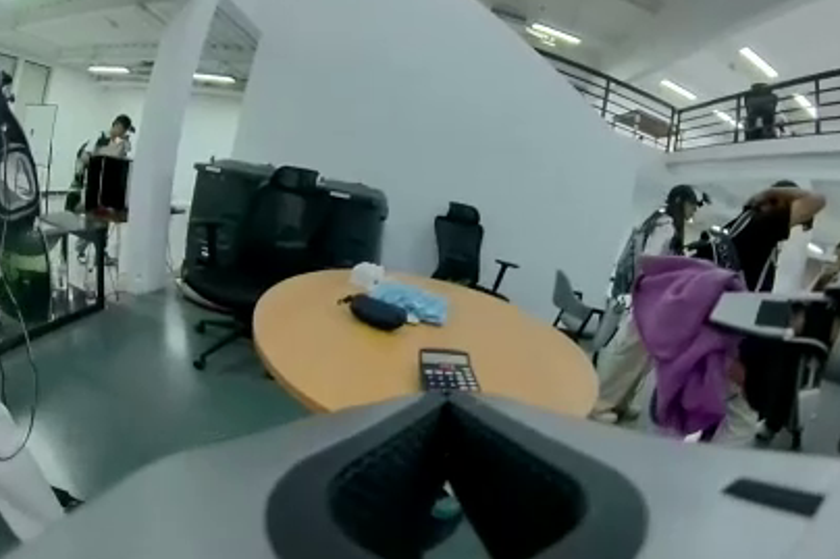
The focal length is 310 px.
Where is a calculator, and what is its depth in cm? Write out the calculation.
Position in the image: (445, 373)
Endpoints: (418, 369), (473, 369)
Size in the image = 473 − 418 = 55 px
Real size ≈ 11.3 cm
Distance = focal length × real size ÷ size in the image = 310 × 11.3 ÷ 55 = 63.7 cm
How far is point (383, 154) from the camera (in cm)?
267.0
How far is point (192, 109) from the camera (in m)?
4.150
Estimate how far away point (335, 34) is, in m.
2.472
